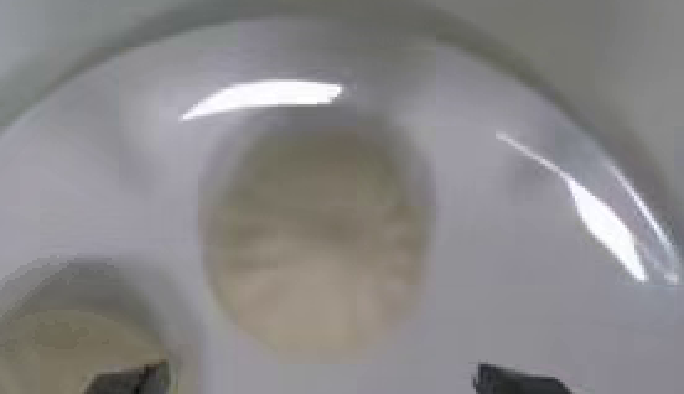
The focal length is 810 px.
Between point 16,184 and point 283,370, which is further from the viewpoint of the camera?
point 283,370

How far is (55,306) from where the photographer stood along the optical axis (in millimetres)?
294

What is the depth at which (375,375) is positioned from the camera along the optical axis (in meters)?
0.315

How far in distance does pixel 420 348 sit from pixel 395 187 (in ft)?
0.215

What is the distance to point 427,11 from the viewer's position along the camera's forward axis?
32.8 cm

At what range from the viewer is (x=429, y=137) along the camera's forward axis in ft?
1.013

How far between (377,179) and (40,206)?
12.2 cm

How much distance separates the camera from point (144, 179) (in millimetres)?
298

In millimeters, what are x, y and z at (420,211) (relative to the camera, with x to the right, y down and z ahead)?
(29, 6, 314)

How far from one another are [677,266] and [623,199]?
0.105ft

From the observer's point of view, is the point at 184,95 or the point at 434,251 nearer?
the point at 184,95

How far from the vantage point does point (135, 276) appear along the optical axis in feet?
0.992

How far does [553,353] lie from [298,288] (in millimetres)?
110

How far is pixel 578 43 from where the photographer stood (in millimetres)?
336

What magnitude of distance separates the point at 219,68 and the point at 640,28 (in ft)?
0.574

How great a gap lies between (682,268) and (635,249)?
0.059 feet

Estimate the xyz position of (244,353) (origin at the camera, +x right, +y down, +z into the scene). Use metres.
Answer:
(-0.038, 0.060, 0.310)

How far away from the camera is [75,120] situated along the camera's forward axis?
0.283 meters

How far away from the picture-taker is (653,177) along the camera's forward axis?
0.338 metres

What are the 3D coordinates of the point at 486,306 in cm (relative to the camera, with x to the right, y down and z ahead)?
(5.5, 4.2, 31.9)
